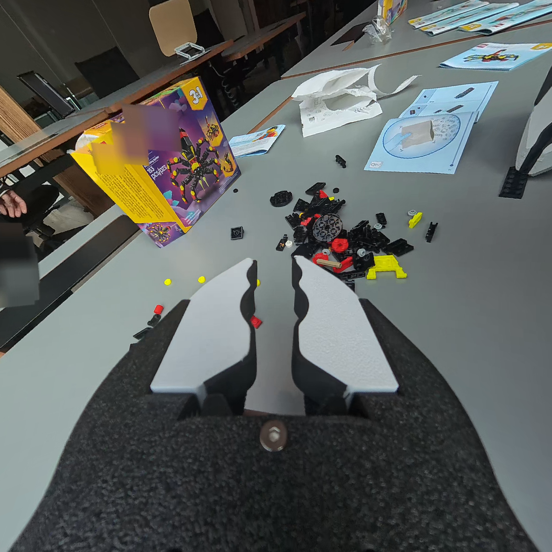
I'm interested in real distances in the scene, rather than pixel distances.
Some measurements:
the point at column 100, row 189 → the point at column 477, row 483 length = 2.69m
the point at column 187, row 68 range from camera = 1.58m
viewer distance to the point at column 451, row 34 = 0.56m
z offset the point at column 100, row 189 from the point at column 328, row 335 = 1.98m
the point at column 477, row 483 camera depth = 0.05m
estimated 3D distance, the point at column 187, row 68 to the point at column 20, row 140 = 1.28m
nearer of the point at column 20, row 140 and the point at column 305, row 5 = the point at column 20, row 140
